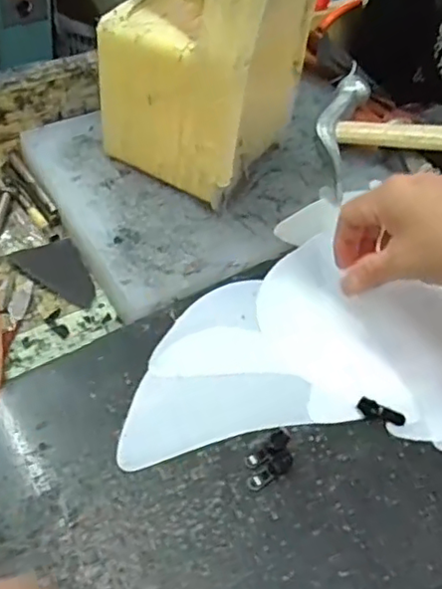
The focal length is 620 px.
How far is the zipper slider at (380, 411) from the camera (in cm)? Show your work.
Opposite edges: (357, 403), (404, 425)
True size ≈ 3.1 cm
Apparent size = √((404 − 357)² + (425 − 403)²) = 52 px
Depth = focal length × true size / apparent size = 620 × 3.1 / 52 = 37.0 cm
